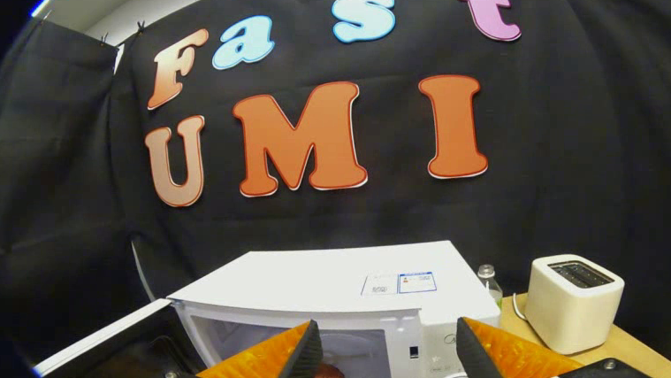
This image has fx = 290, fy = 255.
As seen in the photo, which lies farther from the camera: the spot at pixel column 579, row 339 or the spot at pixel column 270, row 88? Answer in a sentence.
Out of the spot at pixel column 579, row 339 and the spot at pixel column 270, row 88, the one further from the camera is the spot at pixel column 270, row 88.
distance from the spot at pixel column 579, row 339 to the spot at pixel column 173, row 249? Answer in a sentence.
The straight-line distance between the spot at pixel column 579, row 339 and the spot at pixel column 173, row 249 is 41.3 in.
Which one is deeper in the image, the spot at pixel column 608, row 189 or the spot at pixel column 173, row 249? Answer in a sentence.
Of the spot at pixel column 173, row 249 and the spot at pixel column 608, row 189, the more remote from the camera is the spot at pixel column 173, row 249.
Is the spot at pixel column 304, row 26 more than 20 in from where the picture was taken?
yes
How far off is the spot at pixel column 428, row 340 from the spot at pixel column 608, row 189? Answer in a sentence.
The Euclidean distance from the spot at pixel column 608, row 189 to the spot at pixel column 428, row 340 measures 30.1 in.
